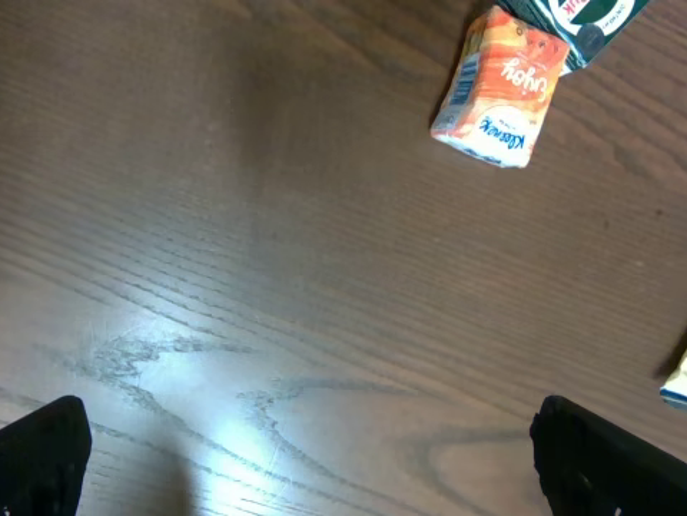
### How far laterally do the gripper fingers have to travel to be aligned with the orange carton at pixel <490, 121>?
3.9 inches to the right

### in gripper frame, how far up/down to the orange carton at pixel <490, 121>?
1.1 inches up

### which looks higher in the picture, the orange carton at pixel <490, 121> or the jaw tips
the orange carton at pixel <490, 121>

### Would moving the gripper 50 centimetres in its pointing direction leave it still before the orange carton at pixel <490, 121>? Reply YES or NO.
NO

